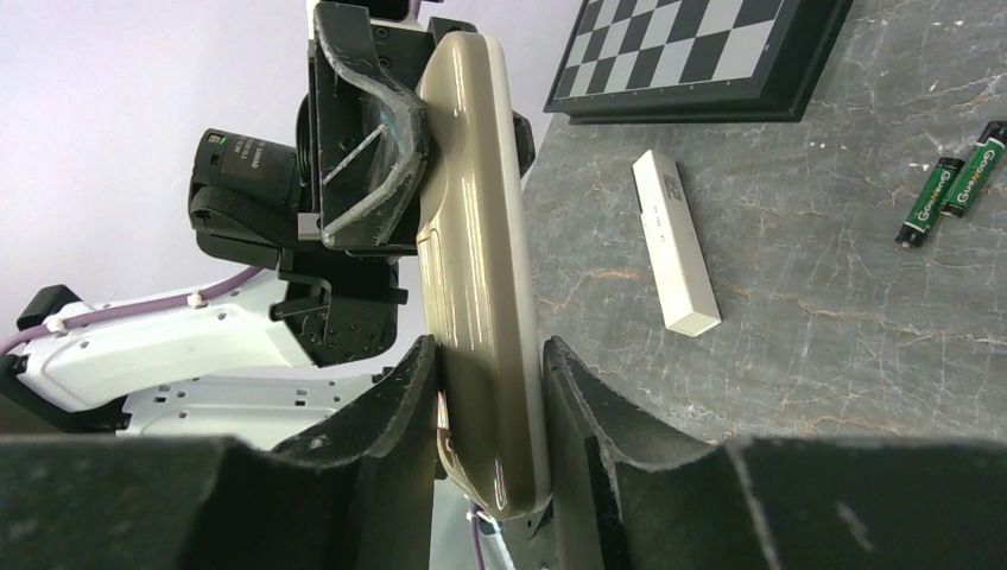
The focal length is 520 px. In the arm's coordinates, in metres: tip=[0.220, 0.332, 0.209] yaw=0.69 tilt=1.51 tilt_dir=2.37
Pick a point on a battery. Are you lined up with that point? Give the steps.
Battery: at (920, 219)
Spot straight below the gripper: (495, 344)
Offset right in the image ≈ 0.056 m
Offset up in the image ≈ 0.087 m
Image right, in the arm's axes = (cos(yaw), sin(yaw)) = (cos(0.69), sin(0.69)) = (0.771, 0.637)
Image up, in the arm's axes = (-sin(yaw), cos(yaw)) = (-0.637, 0.771)
Move = offset right * image right + offset up * image up = 0.056 * (0.771, 0.637) + 0.087 * (-0.637, 0.771) = (-0.012, 0.103) m
Target = tip + move = (0.220, 0.332) + (-0.012, 0.103) = (0.208, 0.435) m
Length of the move = sqrt((-0.012)^2 + 0.103^2) = 0.104 m
Lined up (within 0.02 m)? 0.104 >= 0.02, so no
